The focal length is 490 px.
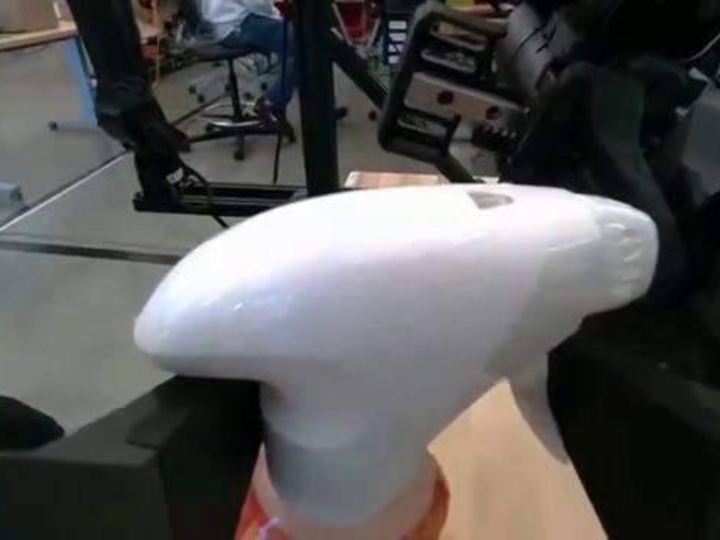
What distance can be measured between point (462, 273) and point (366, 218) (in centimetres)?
1.6

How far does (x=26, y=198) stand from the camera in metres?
2.48

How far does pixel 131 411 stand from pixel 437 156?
144mm

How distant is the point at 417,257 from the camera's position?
7.0 centimetres

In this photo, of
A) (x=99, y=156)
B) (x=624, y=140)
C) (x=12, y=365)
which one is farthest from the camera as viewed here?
(x=99, y=156)

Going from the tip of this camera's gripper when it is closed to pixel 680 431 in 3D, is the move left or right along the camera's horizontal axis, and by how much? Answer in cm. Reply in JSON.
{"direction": "right", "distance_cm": 3.1}

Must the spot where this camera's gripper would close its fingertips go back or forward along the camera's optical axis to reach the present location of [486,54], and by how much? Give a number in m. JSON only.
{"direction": "forward", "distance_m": 0.058}

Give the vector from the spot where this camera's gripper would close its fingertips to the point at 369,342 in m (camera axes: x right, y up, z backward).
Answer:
(-0.011, 0.008, 0.037)

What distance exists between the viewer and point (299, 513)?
9.3 cm

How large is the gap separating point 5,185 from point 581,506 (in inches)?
116.49

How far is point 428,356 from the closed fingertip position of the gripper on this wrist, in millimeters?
35

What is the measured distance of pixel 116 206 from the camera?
2425 mm

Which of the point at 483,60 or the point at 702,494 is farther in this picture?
the point at 483,60

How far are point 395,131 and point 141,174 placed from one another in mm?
593

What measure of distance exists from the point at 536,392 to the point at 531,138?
0.305 feet

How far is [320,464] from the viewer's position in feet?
0.28

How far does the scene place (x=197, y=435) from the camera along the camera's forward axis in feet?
0.21

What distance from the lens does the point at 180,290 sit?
0.232 feet

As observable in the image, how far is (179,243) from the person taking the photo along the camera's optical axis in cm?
211.1

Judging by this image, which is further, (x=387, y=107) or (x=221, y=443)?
(x=387, y=107)

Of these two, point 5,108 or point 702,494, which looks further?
point 5,108

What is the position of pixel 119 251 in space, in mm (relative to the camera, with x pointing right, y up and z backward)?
(-1014, 79, -2060)

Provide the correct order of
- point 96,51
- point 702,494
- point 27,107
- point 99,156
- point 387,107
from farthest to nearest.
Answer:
point 27,107
point 99,156
point 96,51
point 387,107
point 702,494

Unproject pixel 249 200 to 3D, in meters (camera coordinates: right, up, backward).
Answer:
(-0.154, 0.097, -0.683)

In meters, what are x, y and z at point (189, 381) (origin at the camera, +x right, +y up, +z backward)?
(-0.027, -0.017, -0.076)

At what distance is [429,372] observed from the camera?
76 mm

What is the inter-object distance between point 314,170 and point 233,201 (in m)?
0.14
